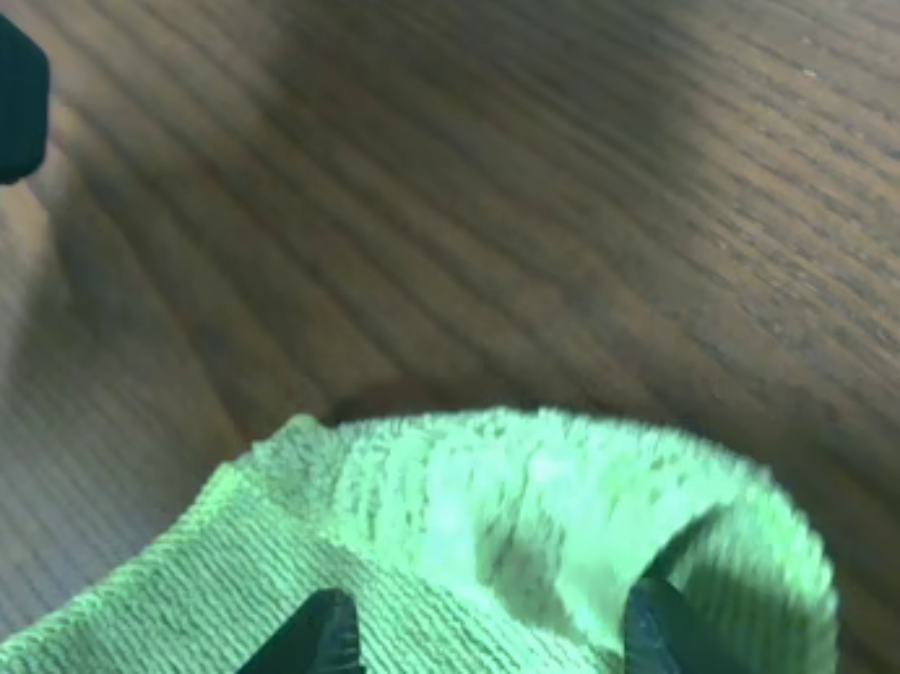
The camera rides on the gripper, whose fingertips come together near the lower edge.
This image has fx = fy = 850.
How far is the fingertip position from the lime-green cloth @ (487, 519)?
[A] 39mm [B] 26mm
[A]
